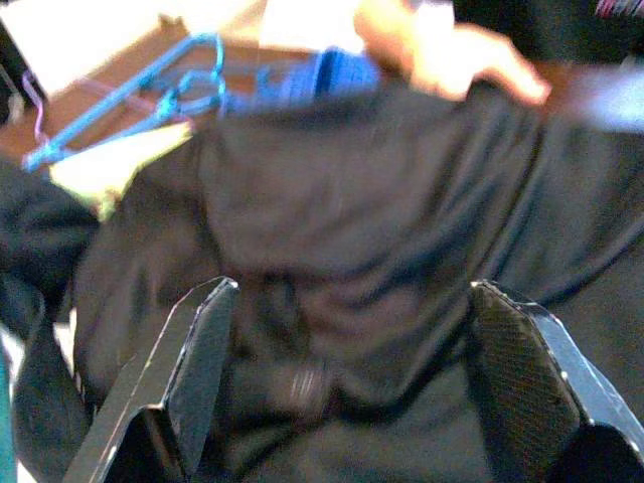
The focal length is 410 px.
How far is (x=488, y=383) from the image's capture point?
0.100 metres

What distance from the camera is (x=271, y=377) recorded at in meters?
0.106

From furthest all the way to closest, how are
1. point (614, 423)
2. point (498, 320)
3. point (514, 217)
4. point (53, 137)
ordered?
point (53, 137) > point (514, 217) > point (498, 320) > point (614, 423)

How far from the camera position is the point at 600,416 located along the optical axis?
6.5 cm

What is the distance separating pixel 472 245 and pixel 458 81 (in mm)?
257

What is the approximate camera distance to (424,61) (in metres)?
0.365

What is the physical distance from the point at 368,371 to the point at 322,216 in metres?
0.056

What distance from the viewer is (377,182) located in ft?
0.484

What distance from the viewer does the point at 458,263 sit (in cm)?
12.8

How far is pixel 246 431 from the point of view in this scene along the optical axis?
10.2cm

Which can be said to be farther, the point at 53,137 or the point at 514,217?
the point at 53,137

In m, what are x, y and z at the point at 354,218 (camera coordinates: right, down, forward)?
(0.010, -0.007, 0.139)

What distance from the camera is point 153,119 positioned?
0.451 m

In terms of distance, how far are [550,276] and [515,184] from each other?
35 millimetres

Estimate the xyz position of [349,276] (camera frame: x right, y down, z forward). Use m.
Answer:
(0.008, 0.011, 0.124)

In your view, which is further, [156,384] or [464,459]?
[464,459]

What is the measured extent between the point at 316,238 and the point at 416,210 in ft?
0.114

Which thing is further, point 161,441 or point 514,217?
point 514,217

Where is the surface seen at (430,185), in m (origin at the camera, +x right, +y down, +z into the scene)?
(0.037, -0.019, 0.143)

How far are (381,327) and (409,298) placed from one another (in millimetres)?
13

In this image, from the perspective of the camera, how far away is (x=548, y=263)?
126 mm

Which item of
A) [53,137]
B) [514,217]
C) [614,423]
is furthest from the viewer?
[53,137]

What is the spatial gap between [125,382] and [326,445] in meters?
0.051
